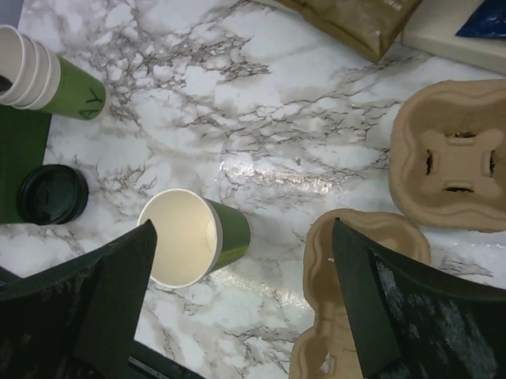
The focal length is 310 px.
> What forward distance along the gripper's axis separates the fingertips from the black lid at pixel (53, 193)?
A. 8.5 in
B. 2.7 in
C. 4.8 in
A. 8.5 in
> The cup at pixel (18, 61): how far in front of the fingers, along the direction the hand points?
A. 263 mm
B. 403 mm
A. 263 mm
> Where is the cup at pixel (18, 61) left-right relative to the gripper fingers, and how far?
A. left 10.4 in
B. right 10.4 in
A. left 10.4 in
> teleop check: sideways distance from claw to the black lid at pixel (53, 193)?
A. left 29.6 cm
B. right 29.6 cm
A. left 29.6 cm
